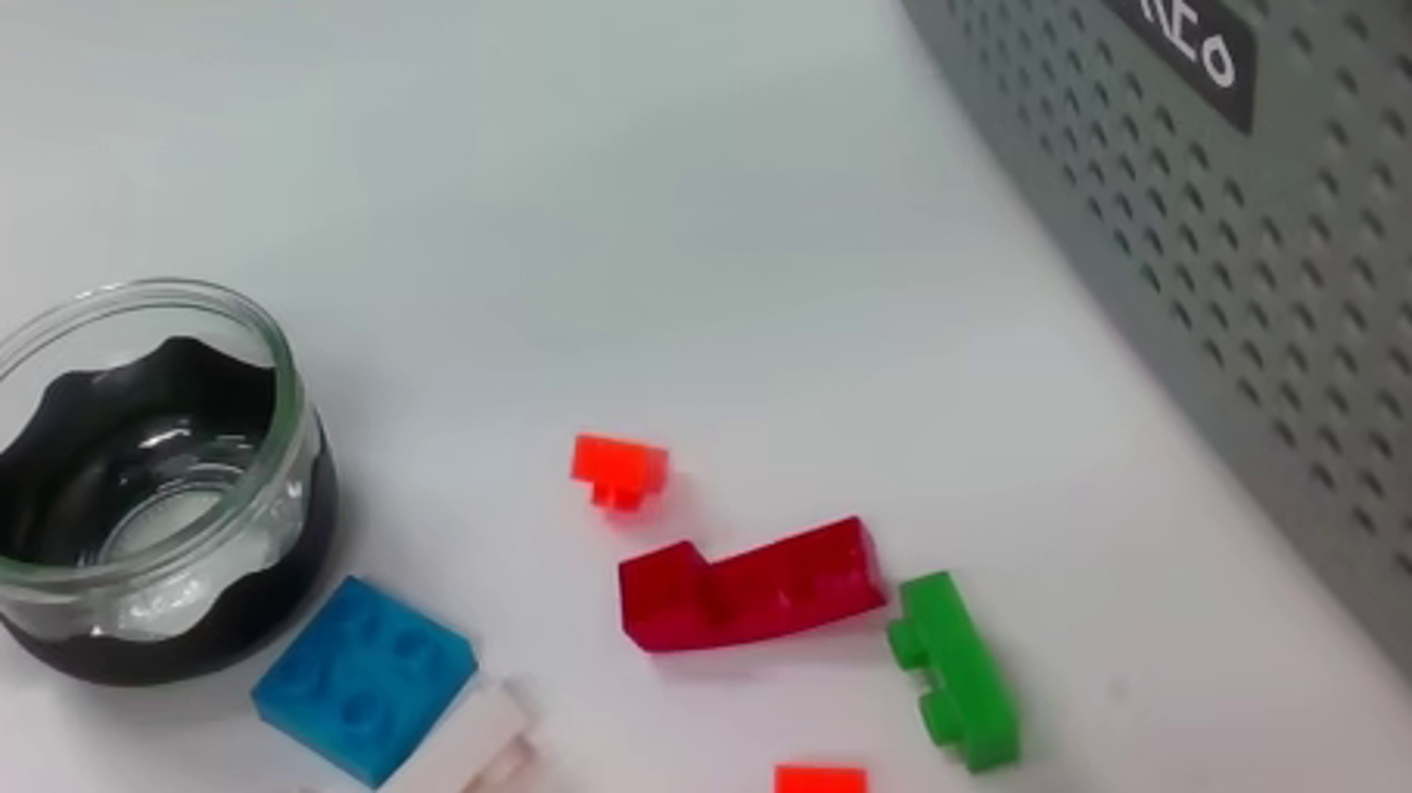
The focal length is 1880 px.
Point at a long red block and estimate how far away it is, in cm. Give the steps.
Pixel: (810, 579)
Opposite edges: (623, 606), (872, 569)
Span in the image = sqrt((872 - 623)^2 + (606 - 569)^2) = 252 px
Physical span ≈ 4.7 cm
Depth = focal length * physical span / span in the image = 1880 * 4.7 / 252 = 35.1 cm
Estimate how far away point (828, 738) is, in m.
0.35
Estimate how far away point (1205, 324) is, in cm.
34.1
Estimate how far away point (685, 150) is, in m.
0.46
